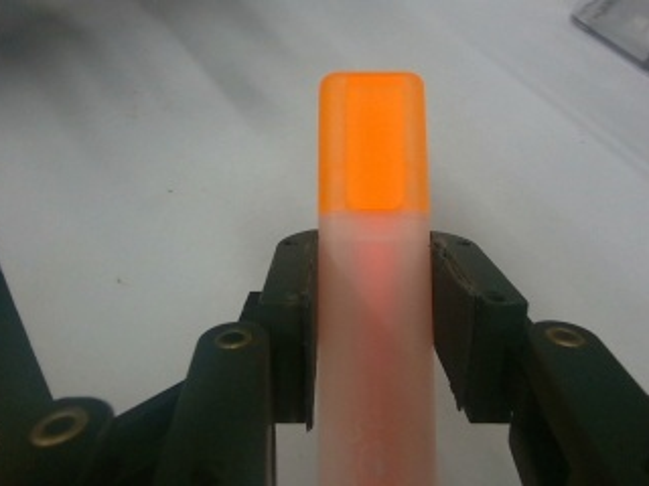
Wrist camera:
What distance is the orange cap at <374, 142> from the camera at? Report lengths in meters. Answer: About 0.094 m
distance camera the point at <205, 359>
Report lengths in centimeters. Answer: About 6.5 cm
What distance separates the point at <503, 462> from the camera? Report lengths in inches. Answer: About 5.2 in
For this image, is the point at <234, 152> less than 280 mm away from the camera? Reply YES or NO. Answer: YES
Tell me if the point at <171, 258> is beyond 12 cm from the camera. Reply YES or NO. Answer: YES
